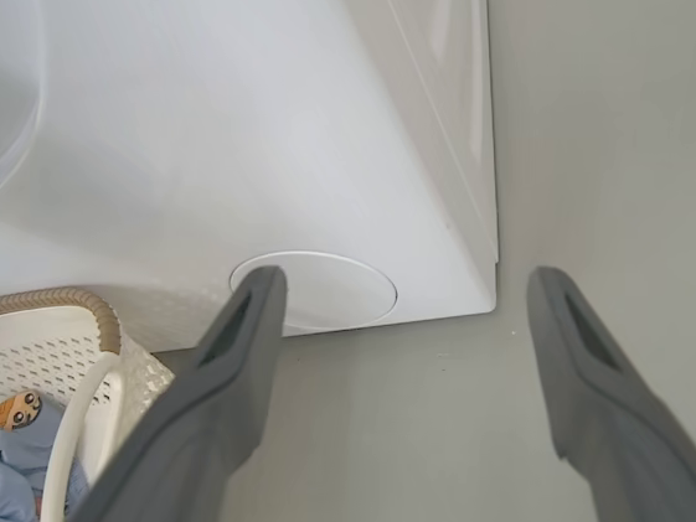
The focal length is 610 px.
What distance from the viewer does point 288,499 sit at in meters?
0.43

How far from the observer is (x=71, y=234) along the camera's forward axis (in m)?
0.36

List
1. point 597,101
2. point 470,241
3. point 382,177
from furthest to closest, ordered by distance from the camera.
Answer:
point 597,101 > point 470,241 > point 382,177

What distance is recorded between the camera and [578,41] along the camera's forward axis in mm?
501

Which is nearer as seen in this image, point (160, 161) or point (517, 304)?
point (160, 161)

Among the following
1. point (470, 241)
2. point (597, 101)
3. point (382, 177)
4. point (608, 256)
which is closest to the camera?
point (382, 177)

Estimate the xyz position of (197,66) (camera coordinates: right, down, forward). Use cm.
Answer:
(-5.9, -7.7, 23.5)

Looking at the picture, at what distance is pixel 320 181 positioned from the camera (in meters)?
0.30

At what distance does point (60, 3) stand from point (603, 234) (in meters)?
0.35

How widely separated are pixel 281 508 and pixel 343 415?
7.1cm

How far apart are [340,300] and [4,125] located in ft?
0.72

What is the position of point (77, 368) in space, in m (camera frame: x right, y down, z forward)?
(-0.211, 0.083, 0.499)

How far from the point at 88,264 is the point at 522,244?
0.961ft

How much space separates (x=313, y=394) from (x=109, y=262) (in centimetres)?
17.1

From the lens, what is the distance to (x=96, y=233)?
0.36m

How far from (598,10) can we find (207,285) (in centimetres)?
40.9

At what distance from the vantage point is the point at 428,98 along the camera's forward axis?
0.986 feet

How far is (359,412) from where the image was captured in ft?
1.43

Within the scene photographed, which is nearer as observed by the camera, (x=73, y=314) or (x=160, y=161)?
(x=160, y=161)

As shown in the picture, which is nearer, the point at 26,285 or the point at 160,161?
the point at 160,161

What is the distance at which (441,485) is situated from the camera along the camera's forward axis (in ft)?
1.27

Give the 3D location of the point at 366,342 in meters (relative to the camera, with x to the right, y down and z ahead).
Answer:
(0.014, 0.059, 0.457)

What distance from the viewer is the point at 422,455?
40.1cm
